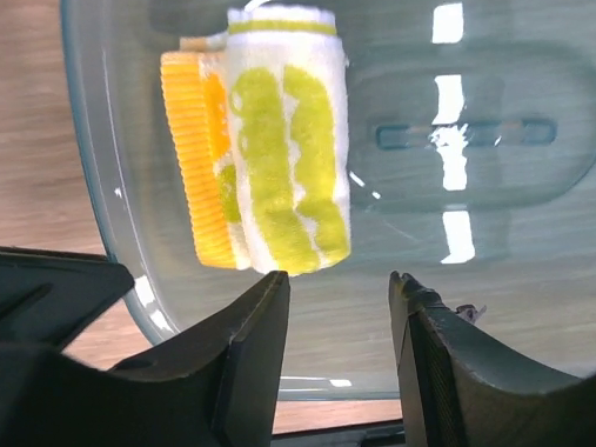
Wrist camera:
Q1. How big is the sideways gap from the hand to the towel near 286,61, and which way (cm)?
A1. left: 2.5 centimetres

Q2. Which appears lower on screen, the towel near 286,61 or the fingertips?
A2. the fingertips

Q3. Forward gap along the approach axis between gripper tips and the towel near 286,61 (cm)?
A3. around 10.6 centimetres

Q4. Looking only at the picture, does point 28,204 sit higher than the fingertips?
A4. yes

